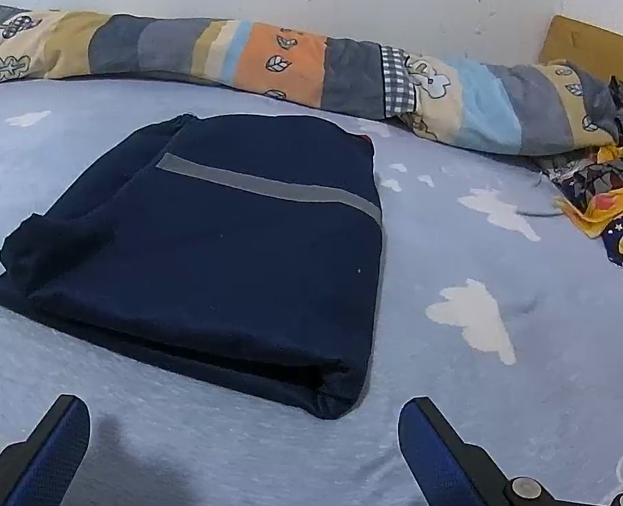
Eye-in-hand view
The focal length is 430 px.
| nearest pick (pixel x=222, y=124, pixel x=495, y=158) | pixel x=222, y=124 |
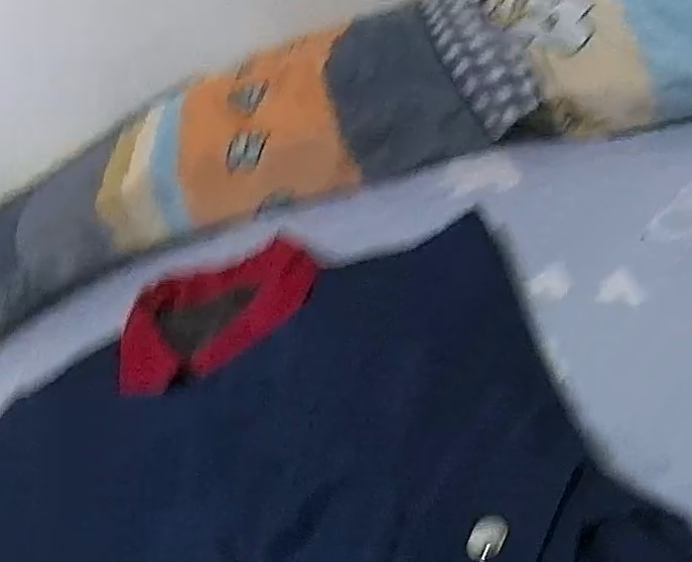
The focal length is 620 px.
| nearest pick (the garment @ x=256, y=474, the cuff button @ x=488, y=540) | the cuff button |
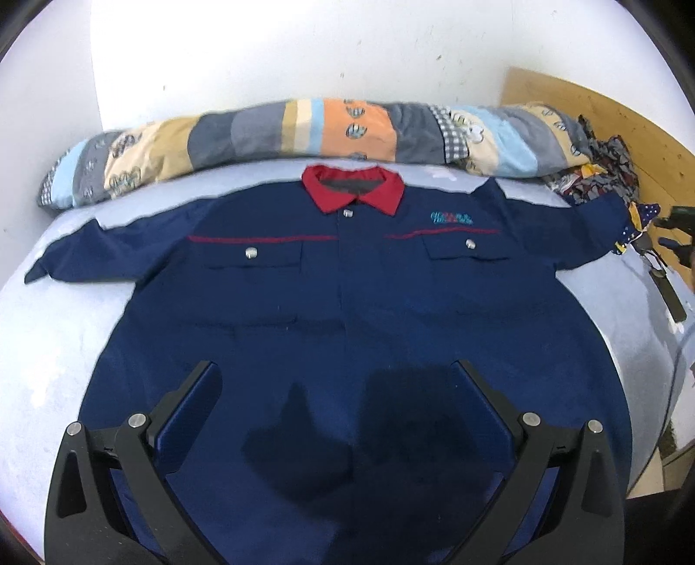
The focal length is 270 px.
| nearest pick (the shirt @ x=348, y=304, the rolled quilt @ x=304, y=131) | the shirt |
